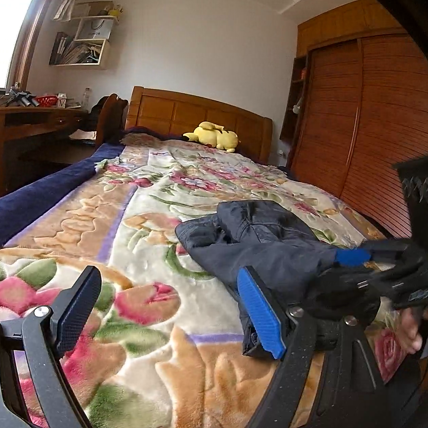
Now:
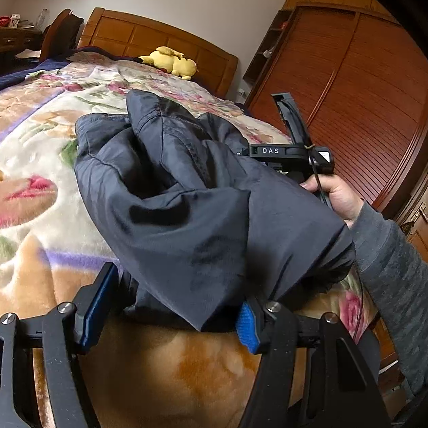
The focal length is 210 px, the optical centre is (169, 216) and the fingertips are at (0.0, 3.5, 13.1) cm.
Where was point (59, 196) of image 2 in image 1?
[181, 297]
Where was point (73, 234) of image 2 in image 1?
[202, 322]
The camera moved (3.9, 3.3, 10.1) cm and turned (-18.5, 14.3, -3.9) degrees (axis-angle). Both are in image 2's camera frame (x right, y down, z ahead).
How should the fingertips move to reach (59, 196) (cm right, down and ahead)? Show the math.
In image 1: (181, 297)
Lens distortion: too large to triangulate
Depth by eye ≈ 15.5 cm
Right of the camera ≈ -8.9 cm
Down from the camera ≈ -1.7 cm
Offset = (right, down, depth) - fingertips = (-8.9, -1.7, 15.5) - (0.0, 3.5, 13.1) = (-8.9, -5.2, 2.4) cm
If I closed now, would that point be between the fingertips? no
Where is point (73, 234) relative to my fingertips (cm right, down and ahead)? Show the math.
In image 1: (202, 322)
Lens distortion: too large to triangulate
Depth by eye ≈ 12.8 cm
Right of the camera ≈ -6.3 cm
Down from the camera ≈ 1.2 cm
Offset = (right, down, depth) - fingertips = (-6.3, 1.2, 12.8) - (0.0, 3.5, 13.1) = (-6.3, -2.3, -0.3) cm
If I closed now, would that point be between the fingertips? no
